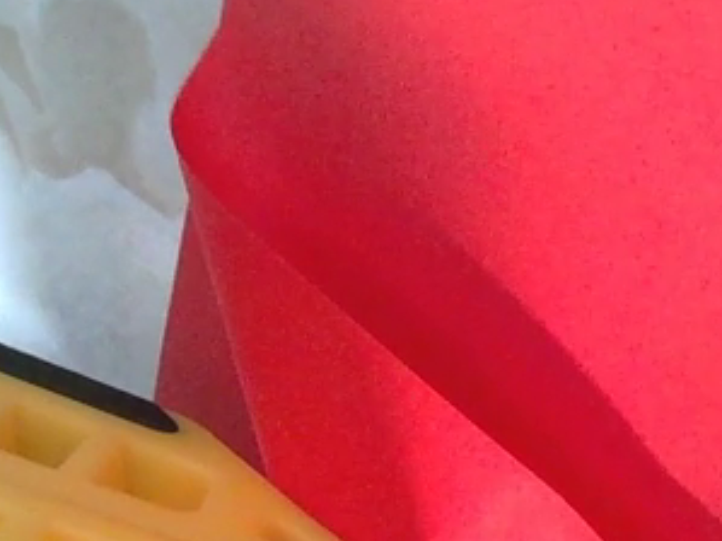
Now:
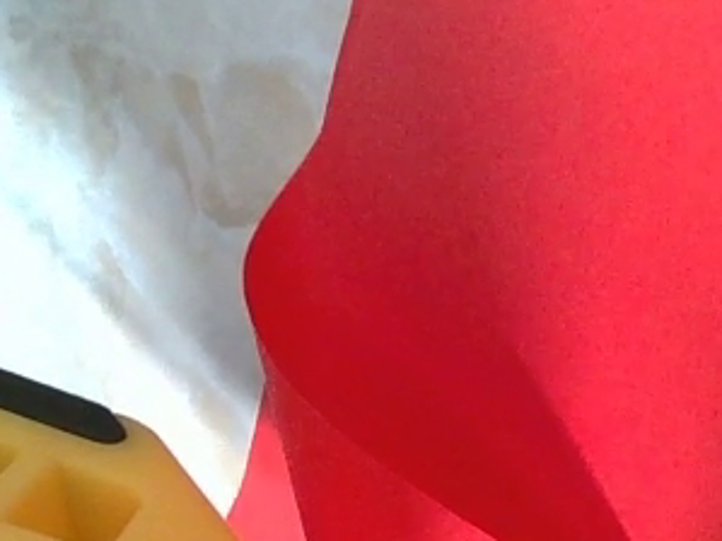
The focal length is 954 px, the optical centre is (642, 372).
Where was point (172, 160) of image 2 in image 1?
out of view
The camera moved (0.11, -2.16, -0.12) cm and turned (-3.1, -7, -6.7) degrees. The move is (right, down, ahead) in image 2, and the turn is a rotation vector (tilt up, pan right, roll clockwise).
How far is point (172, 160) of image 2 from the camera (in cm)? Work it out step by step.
Match in image 1: out of view, so can't triangulate
Depth by eye ≈ 15.1 cm
